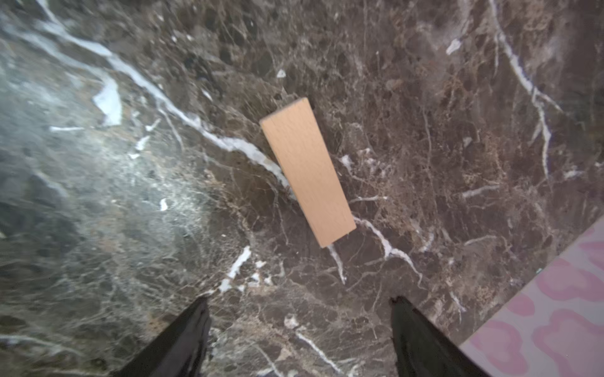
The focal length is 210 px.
Prompt: Determine the lateral and vertical displacement of the end effector required to align it with the plank at (x=290, y=127) in the end effector's frame. Round it. Don't use digits.
Response: left one centimetre / up six centimetres

Prompt: Find the depth of the plank at (x=290, y=127). Round it. Don't use digits.
Response: twelve centimetres

